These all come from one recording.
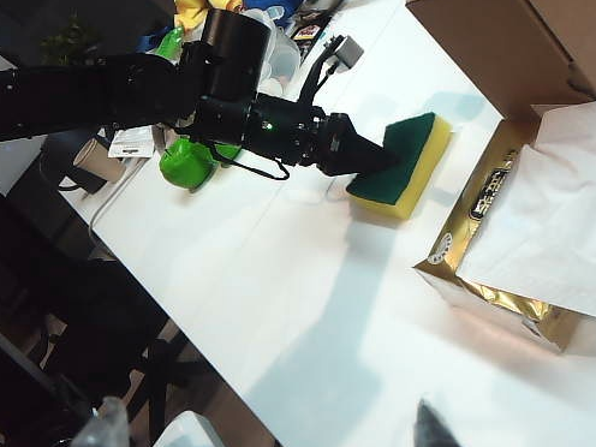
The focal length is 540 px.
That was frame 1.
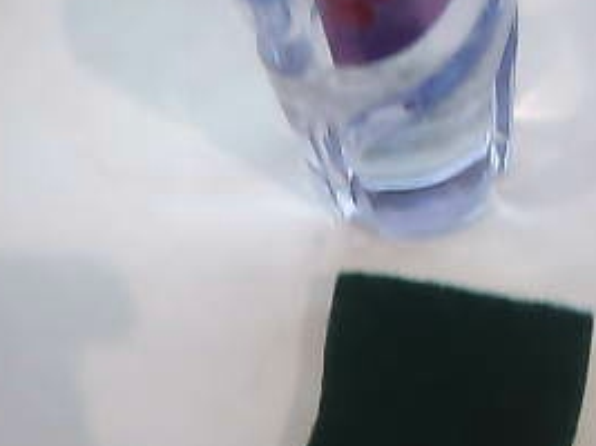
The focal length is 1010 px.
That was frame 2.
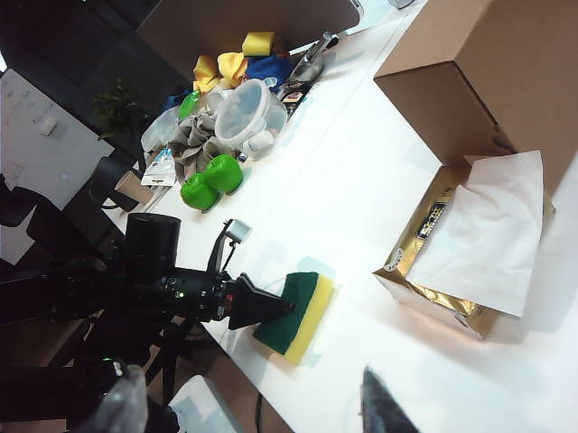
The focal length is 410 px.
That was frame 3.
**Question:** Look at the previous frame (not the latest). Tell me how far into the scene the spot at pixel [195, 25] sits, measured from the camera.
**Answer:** ~35.4 cm

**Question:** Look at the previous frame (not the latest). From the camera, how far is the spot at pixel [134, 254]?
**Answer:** ~32.8 cm

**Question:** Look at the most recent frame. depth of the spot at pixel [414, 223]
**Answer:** ~37.9 cm

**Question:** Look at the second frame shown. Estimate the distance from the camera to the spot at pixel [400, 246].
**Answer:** ~31.4 cm

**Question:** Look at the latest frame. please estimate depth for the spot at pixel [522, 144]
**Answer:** ~33.5 cm

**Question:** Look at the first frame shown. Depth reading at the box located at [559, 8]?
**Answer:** ~28.7 cm

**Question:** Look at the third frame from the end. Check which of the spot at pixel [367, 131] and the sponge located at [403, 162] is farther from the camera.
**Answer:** The spot at pixel [367, 131]

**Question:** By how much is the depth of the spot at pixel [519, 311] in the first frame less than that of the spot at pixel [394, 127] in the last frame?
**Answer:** 30.8 cm

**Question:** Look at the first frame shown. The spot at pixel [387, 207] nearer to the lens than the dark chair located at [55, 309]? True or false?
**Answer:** True

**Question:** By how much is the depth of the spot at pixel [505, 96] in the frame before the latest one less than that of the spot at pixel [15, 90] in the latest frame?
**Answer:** 299.1 cm

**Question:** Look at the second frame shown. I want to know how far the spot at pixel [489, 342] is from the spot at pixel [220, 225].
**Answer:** ~9.8 cm

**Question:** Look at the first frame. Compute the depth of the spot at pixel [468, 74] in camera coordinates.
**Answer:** ~37.7 cm

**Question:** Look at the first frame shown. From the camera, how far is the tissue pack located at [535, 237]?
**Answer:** ~31.7 cm

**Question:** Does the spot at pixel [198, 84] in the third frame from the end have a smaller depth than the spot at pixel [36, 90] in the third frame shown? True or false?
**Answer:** True

